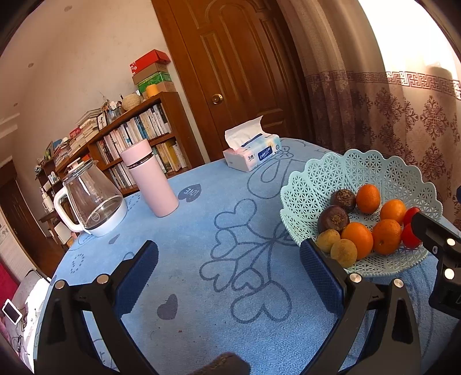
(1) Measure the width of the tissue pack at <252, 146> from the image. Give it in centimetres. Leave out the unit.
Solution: 14.7
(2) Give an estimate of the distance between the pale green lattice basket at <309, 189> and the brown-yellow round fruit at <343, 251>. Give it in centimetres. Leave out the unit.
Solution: 12.6
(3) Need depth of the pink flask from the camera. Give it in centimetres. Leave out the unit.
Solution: 30.4
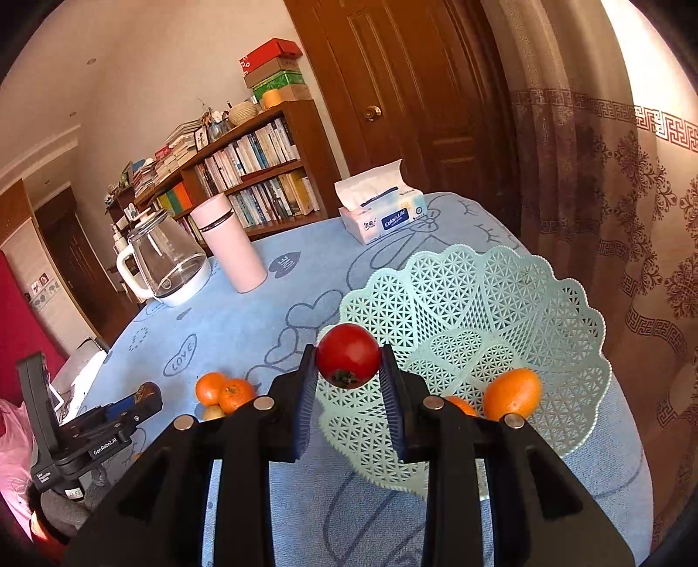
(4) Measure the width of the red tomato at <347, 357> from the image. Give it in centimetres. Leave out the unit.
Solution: 2.8
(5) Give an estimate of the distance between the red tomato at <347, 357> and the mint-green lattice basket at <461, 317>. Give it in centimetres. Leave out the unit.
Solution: 16.6
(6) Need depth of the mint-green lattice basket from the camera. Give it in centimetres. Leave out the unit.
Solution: 23.7
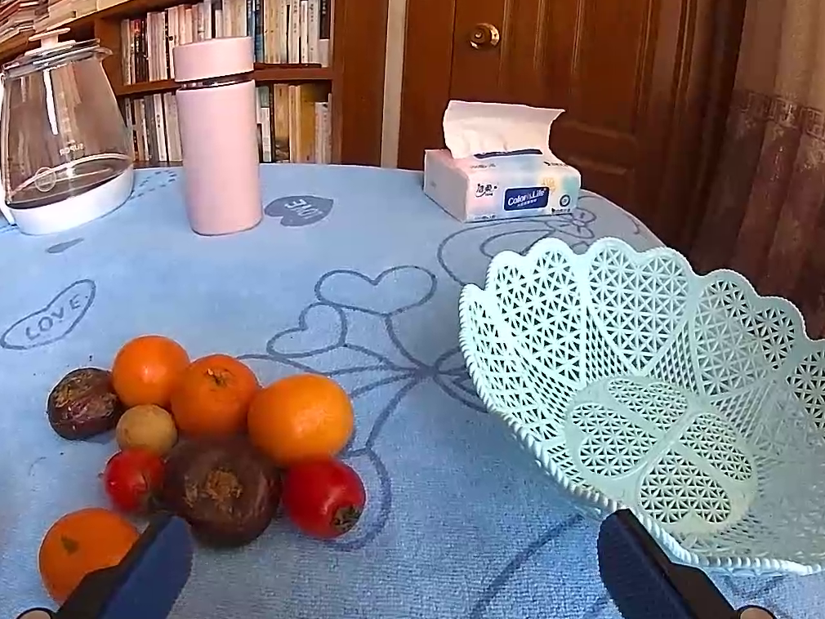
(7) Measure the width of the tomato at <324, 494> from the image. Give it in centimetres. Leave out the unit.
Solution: 2.9
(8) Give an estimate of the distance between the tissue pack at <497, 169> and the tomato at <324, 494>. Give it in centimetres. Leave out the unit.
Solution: 34.6
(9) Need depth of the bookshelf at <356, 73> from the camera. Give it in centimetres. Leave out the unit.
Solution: 100.8
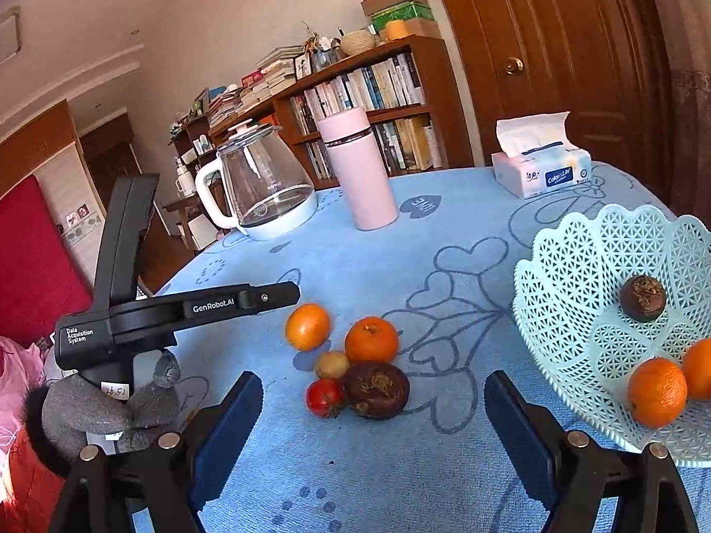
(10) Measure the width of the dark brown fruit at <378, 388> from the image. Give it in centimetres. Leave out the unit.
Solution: 3.9
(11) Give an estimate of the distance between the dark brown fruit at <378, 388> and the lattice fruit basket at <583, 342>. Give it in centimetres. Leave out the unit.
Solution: 14.4
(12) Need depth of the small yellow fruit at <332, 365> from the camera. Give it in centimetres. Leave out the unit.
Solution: 21.8
